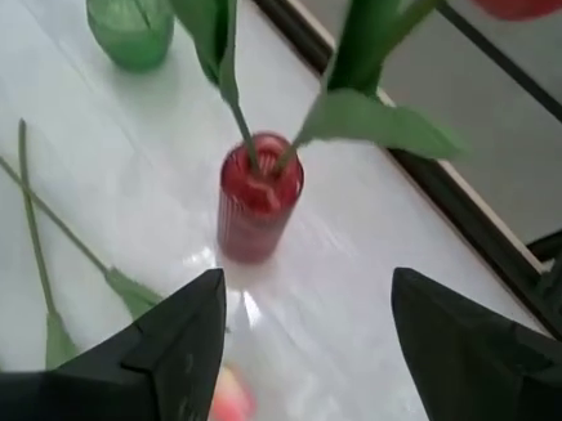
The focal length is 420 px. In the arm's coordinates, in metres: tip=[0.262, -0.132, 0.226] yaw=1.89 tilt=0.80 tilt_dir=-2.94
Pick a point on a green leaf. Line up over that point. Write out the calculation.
Green leaf: at (138, 296)
Spot straight below the gripper: (248, 367)
Gap right in the image ≈ -0.087 m
Gap up in the image ≈ 0.050 m
Image right, in the arm's axes = (cos(yaw), sin(yaw)) = (cos(1.89), sin(1.89)) = (-0.314, 0.949)
Image up, in the arm's axes = (-sin(yaw), cos(yaw)) = (-0.949, -0.314)
Move = gap right × image right + gap up × image up = -0.087 × (-0.314, 0.949) + 0.050 × (-0.949, -0.314) = (-0.020, -0.098) m
New position = tip + move = (0.262, -0.132) + (-0.020, -0.098) = (0.242, -0.230) m
Length of the move = √((-0.020)² + (-0.098)²) = 0.100 m
Lined up before the move (within 0.02 m)? 0.100 ≥ 0.02, so no
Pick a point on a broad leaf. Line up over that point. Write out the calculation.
Broad leaf: at (61, 348)
Spot straight below the gripper: (248, 367)
Gap right in the image ≈ -0.136 m
Gap up in the image ≈ 0.009 m
Image right, in the arm's axes = (cos(yaw), sin(yaw)) = (cos(1.89), sin(1.89)) = (-0.314, 0.949)
Image up, in the arm's axes = (-sin(yaw), cos(yaw)) = (-0.949, -0.314)
Move = gap right × image right + gap up × image up = -0.136 × (-0.314, 0.949) + 0.009 × (-0.949, -0.314) = (0.034, -0.132) m
New position = tip + move = (0.262, -0.132) + (0.034, -0.132) = (0.296, -0.264) m
Length of the move = √(0.034² + (-0.132)²) = 0.136 m
Lined up before the move (within 0.02 m)? 0.136 ≥ 0.02, so no
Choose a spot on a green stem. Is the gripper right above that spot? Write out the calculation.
Green stem: at (23, 126)
Spot straight below the gripper: (248, 367)
Gap right in the image ≈ -0.207 m
Gap up in the image ≈ 0.197 m
Image right, in the arm's axes = (cos(yaw), sin(yaw)) = (cos(1.89), sin(1.89)) = (-0.314, 0.949)
Image up, in the arm's axes = (-sin(yaw), cos(yaw)) = (-0.949, -0.314)
Move = gap right × image right + gap up × image up = -0.207 × (-0.314, 0.949) + 0.197 × (-0.949, -0.314) = (-0.122, -0.258) m
New position = tip + move = (0.262, -0.132) + (-0.122, -0.258) = (0.140, -0.390) m
Length of the move = √((-0.122)² + (-0.258)²) = 0.285 m
Lined up (within 0.02 m)? 0.285 ≥ 0.02, so no
